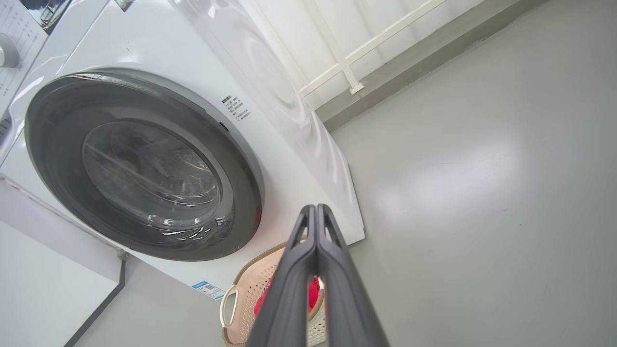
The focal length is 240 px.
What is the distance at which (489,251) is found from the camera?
442 millimetres

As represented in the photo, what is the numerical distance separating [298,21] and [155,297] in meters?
1.50

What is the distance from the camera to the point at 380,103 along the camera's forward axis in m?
1.16

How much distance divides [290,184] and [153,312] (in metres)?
1.05

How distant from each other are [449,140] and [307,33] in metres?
0.85

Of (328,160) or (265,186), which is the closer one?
(265,186)

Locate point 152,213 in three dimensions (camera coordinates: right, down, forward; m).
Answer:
(-0.393, 0.107, 0.598)

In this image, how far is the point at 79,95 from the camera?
365 mm

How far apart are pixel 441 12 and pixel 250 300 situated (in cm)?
151.1

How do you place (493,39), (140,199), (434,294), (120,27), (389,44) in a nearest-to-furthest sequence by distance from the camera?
(120,27), (434,294), (140,199), (493,39), (389,44)

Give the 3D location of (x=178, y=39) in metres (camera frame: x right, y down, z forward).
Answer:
(-0.193, -0.201, 0.353)

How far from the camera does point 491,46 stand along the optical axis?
3.013 ft

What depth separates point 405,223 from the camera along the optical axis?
1.965 ft

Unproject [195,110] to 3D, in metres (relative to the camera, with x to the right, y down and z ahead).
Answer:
(-0.175, -0.098, 0.373)

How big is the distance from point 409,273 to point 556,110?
0.55 meters

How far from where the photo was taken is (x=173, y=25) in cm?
34.3

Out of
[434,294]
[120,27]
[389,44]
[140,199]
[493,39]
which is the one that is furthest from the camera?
[389,44]

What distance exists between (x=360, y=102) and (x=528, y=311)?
1007 millimetres

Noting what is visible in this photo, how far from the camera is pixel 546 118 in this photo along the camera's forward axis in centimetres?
55.6

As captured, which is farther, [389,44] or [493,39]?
[389,44]

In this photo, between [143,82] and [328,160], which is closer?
[143,82]

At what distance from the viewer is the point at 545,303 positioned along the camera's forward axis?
0.34m

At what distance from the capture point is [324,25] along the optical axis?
1.05m
